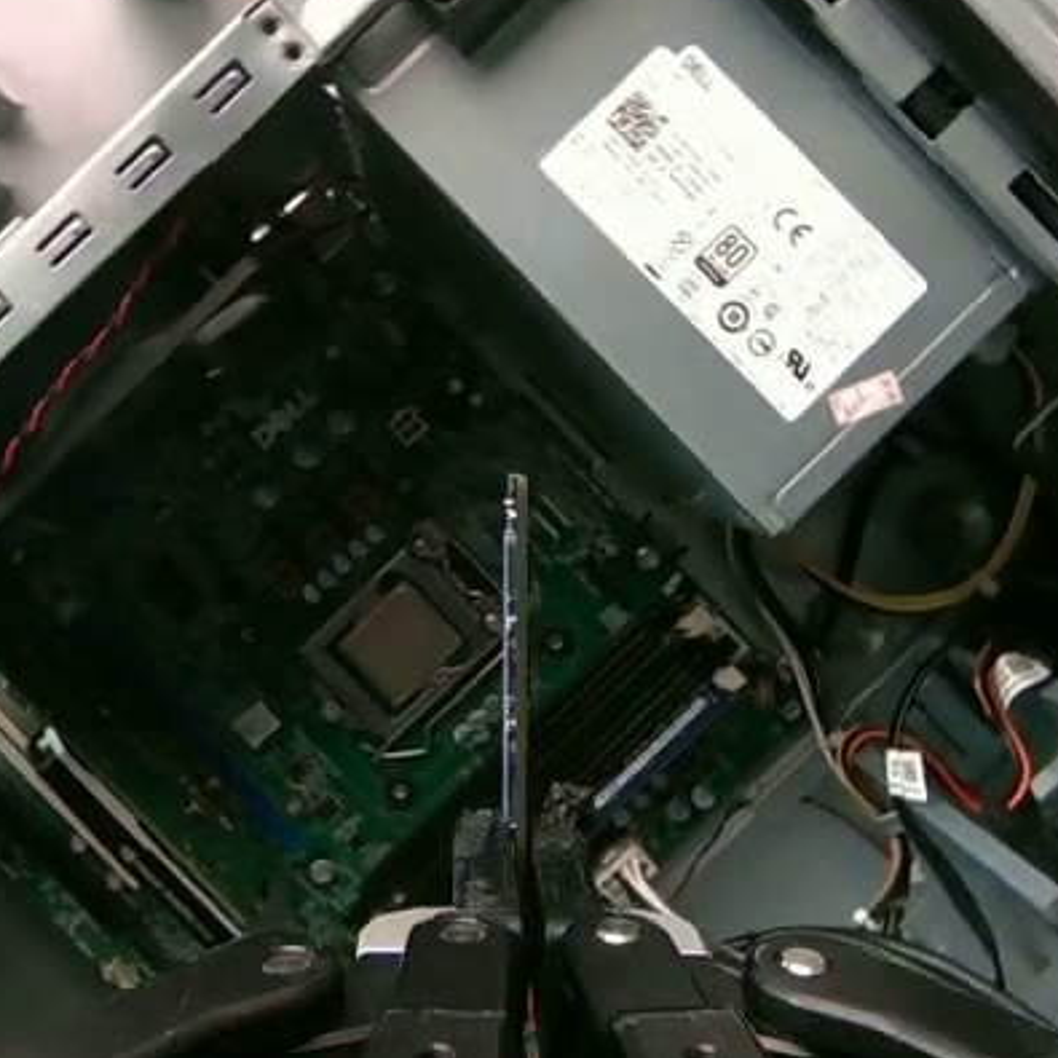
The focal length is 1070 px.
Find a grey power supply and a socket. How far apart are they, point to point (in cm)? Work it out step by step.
Grey power supply: at (751, 271), depth ≈ 22.7 cm
Socket: at (395, 641), depth ≈ 36.2 cm
Difference across the image ≈ 13.3 cm
Depth difference = 36.2 − 22.7 = 13.5 cm
Distance = √(difference across the image² + depth difference²) = √(13.3² + 13.5²) = 19.0 cm
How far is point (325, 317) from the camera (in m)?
0.367
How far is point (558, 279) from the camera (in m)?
0.227
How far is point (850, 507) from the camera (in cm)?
37.9
